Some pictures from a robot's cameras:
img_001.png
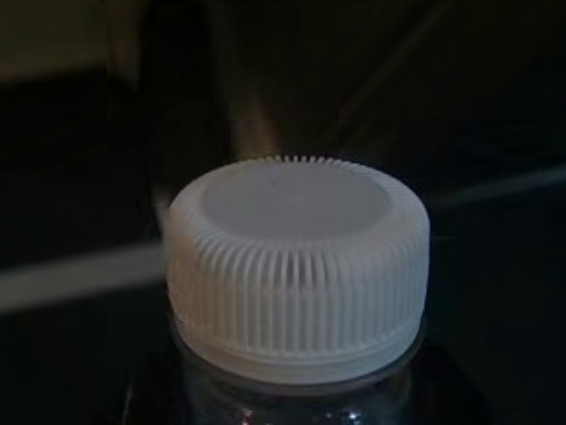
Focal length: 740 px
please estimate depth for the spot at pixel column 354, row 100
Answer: 42.2cm.
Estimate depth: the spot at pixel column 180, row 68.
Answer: 62.5cm.
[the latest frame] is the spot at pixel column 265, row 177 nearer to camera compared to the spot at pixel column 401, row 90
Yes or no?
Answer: Yes.
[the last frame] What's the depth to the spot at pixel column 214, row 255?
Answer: 7.2cm.
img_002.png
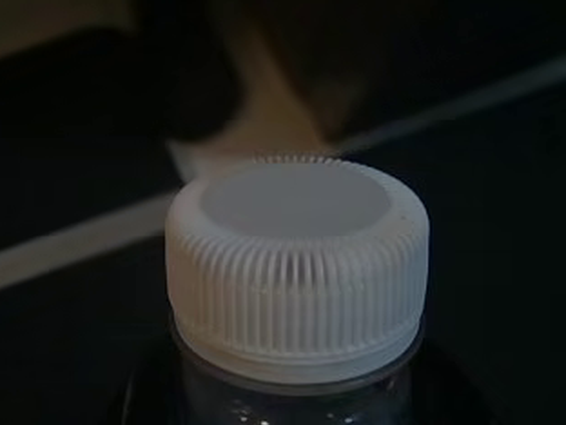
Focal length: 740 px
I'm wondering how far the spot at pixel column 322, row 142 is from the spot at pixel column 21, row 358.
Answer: 29.6cm.
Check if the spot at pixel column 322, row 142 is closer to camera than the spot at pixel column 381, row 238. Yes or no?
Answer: No.
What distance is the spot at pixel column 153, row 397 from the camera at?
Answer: 7.9cm.
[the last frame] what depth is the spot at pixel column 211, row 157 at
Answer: 60.2cm.
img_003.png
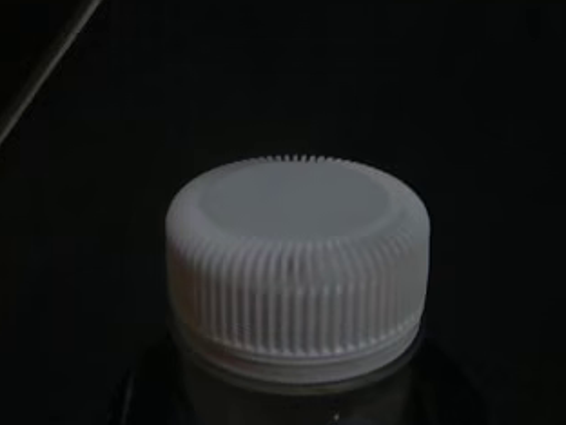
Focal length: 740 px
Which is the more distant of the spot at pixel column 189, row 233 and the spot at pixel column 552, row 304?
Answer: The spot at pixel column 552, row 304.
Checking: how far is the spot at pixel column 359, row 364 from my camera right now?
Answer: 7.4cm.
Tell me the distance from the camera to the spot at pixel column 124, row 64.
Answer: 55.1cm.
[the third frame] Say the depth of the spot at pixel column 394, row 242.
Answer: 7.3cm.
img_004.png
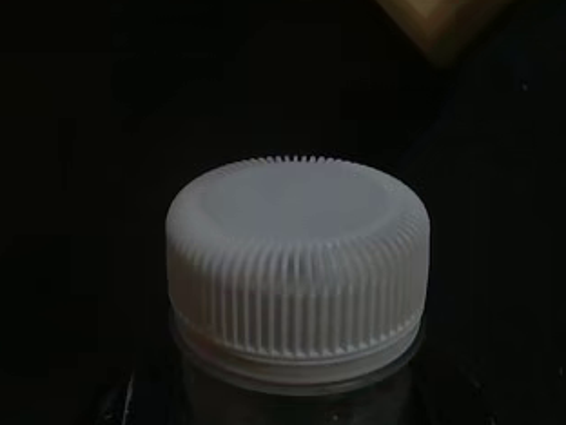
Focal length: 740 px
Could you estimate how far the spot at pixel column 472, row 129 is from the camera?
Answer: 60.8cm.
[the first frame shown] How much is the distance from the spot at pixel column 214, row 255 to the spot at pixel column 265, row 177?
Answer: 1.8cm.
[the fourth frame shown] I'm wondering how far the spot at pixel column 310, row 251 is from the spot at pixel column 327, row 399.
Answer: 1.6cm.
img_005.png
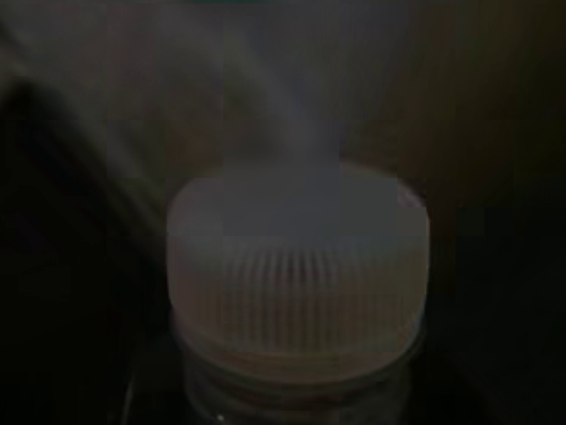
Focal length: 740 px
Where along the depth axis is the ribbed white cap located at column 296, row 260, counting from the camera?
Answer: 6.8cm.
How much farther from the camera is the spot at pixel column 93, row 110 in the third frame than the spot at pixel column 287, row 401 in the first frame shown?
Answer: 46.5cm.
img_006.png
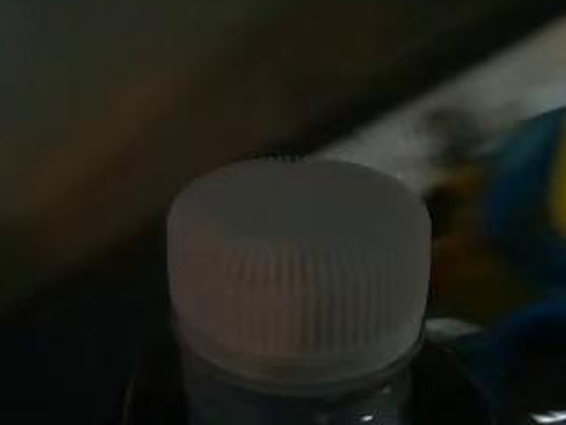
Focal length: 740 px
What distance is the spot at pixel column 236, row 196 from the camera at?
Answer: 8.0cm.
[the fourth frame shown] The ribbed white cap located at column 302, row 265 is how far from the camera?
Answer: 6.9cm.
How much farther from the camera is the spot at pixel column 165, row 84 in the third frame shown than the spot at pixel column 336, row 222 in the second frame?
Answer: 47.5cm.
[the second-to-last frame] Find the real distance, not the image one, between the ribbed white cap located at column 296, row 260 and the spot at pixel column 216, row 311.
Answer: 0.9cm.
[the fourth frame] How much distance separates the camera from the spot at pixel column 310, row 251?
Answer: 6.9cm.
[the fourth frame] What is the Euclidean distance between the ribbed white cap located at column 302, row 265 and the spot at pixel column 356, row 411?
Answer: 1.8cm.
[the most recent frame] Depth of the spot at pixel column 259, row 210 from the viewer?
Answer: 7.8cm.
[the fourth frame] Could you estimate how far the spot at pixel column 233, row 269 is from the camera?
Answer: 6.9cm.
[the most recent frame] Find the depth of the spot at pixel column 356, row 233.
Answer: 7.5cm.
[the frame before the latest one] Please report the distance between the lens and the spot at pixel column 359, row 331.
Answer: 7.0cm.
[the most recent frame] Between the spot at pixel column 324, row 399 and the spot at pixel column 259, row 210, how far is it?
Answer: 2.0cm.
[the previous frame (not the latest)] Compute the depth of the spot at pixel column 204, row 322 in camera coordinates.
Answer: 7.1cm.
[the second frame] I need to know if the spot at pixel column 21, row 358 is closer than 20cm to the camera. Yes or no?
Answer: No.
